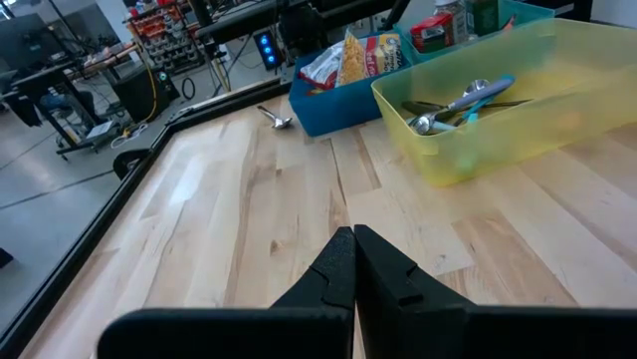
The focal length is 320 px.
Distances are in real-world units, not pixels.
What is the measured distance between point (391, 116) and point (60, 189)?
4.141m

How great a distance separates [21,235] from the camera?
2775 millimetres

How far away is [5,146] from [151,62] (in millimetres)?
2533

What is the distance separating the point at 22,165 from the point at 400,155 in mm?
6018

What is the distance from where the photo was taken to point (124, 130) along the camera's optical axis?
4.175 m

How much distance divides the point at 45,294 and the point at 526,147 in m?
0.552

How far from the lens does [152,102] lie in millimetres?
4264

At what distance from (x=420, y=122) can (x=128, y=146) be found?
159.63 inches

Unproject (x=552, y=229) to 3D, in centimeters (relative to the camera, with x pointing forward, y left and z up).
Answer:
(25.1, -18.2, -3.7)

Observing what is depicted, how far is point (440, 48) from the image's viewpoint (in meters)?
0.493

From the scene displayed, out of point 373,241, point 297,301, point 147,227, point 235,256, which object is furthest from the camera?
point 147,227

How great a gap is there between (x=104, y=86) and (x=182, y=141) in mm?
4731

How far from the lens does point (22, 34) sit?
3490 millimetres

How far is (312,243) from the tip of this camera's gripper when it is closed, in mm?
219

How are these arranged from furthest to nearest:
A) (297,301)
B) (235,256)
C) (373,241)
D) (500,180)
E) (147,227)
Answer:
(147,227), (235,256), (500,180), (373,241), (297,301)

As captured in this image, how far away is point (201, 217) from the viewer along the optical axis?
1.395 feet

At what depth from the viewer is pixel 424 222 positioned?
299mm

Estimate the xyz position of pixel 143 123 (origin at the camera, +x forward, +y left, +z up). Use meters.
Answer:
(4.189, 2.322, 0.778)

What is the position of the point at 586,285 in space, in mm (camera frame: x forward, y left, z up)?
(211, -176, -68)

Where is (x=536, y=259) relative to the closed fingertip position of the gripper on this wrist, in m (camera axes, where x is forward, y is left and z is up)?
(0.126, -0.149, -0.038)

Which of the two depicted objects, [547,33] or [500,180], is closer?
[500,180]

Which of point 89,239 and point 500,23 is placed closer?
point 89,239

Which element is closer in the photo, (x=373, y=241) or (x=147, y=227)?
(x=373, y=241)

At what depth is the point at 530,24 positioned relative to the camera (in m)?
0.430

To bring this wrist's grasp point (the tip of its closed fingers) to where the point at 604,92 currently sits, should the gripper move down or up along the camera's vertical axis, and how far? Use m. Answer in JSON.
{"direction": "up", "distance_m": 0.102}

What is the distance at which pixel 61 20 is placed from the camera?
3725mm

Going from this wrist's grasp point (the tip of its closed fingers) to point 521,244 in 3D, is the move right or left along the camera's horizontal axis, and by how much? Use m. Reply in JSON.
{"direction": "right", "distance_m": 0.146}
